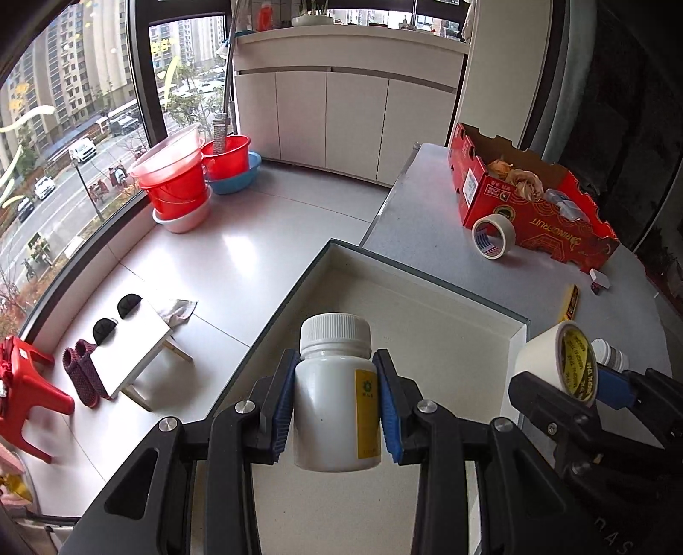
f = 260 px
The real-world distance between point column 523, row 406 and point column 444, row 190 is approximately 14.7 in.
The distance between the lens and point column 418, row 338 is 8.6 in.
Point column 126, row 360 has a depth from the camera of 20.6 in.
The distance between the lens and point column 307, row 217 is 45.6 in.
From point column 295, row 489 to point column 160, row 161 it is 43.8 in.
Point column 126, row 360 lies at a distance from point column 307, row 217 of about 36.6 in.
